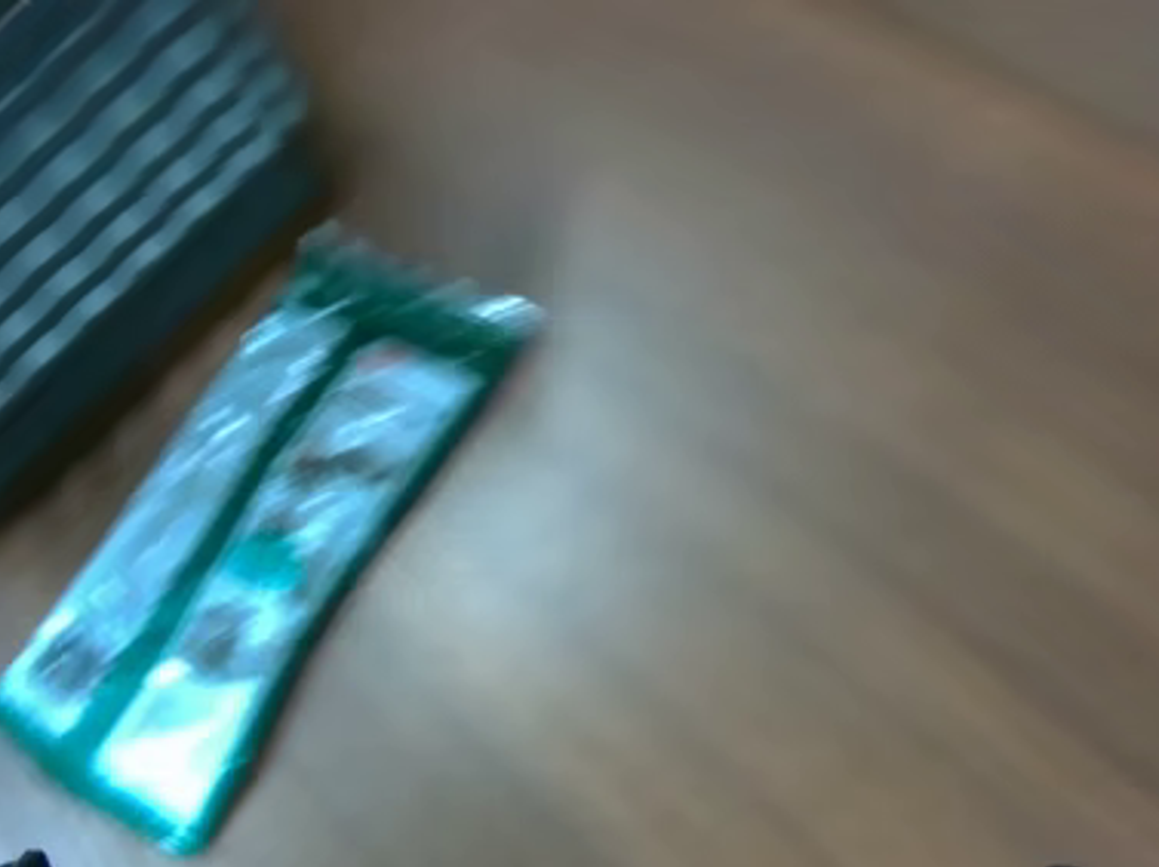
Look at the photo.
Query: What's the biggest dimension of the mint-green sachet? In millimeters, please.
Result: It's about 291 mm long.
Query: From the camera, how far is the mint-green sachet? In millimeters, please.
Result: Looks like 451 mm.
